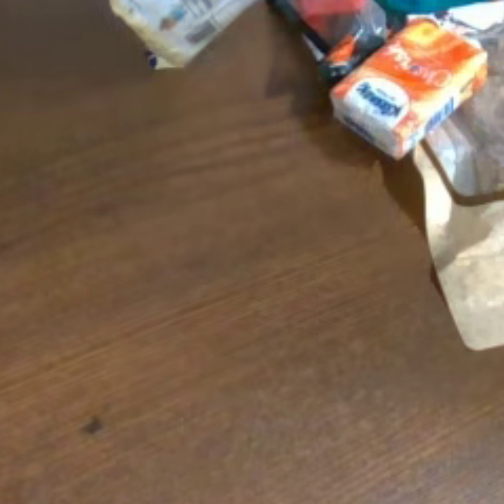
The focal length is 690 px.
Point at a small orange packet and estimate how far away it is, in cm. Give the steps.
Location: (422, 74)
Opposite edges: (357, 132), (461, 39)
Size in pixels = √((461 - 357)² + (132 - 39)²) = 140 px
True size ≈ 7.8 cm
Distance = focal length · true size / size in pixels = 690 · 7.8 / 140 = 38.4 cm
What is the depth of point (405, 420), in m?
0.309
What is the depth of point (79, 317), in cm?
30.3
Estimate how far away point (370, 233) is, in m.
0.363
